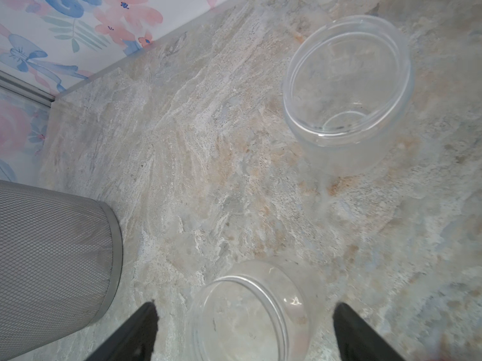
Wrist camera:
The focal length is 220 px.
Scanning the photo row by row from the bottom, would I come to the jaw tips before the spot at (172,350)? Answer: No.
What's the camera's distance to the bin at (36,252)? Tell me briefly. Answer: Estimated at 26.6 centimeters.
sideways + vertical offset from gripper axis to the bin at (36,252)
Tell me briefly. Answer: Go 26.2 centimeters left and 9.4 centimeters down.
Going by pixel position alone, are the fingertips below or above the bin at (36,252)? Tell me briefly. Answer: The fingertips appear below the bin at (36,252) in the frame.
